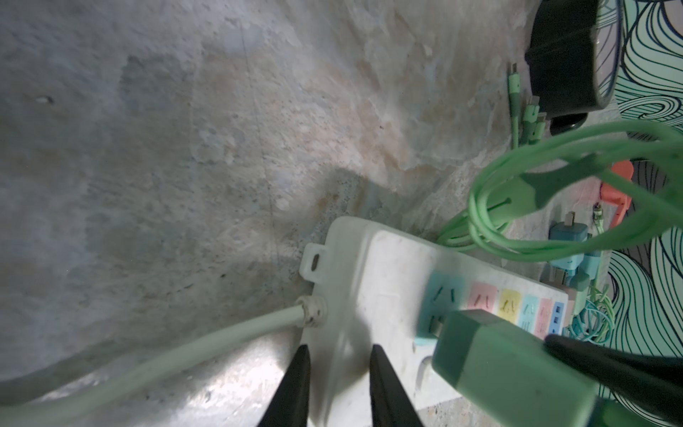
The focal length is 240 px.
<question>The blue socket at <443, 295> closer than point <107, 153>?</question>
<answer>nope</answer>
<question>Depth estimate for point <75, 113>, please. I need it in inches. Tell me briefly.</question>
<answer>Relative to the camera, point <75, 113> sits at a depth of 2.6 inches.</answer>
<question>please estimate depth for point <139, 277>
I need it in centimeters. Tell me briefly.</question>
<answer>The depth of point <139, 277> is 7.6 centimeters.</answer>
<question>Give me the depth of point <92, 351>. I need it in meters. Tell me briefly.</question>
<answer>In camera coordinates, point <92, 351> has a depth of 0.072 meters.</answer>
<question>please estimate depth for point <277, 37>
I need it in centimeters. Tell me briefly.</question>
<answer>From the lens, point <277, 37> is about 9.3 centimeters away.</answer>
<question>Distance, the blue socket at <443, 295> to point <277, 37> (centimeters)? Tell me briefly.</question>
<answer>The Euclidean distance from the blue socket at <443, 295> to point <277, 37> measures 12.9 centimeters.</answer>
